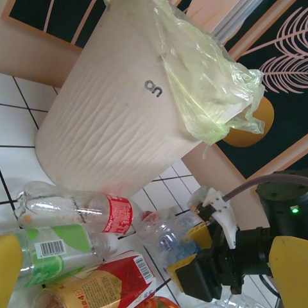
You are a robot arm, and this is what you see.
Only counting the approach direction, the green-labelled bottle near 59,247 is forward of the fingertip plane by 5 in.
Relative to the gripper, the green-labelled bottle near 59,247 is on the left.
